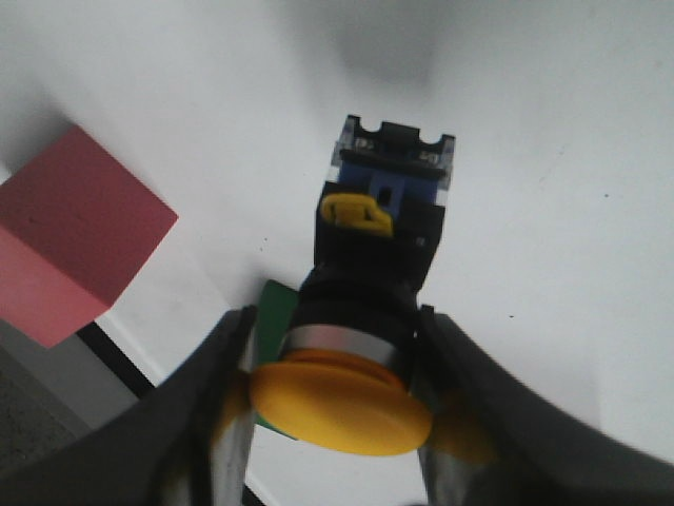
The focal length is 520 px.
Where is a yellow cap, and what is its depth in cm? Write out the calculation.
Pixel: (333, 400)
Endpoints: (252, 377), (430, 426)
Size in pixels = sqrt((430 - 252)^2 + (426 - 377)^2) = 185 px
Physical size ≈ 3.5 cm
Distance = focal length * physical size / size in pixels = 520 * 3.5 / 185 = 9.8 cm
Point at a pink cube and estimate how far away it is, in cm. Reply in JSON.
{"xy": [82, 224], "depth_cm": 20.9}
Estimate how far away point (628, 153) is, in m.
0.175
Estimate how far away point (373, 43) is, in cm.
17.4
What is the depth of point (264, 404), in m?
0.099
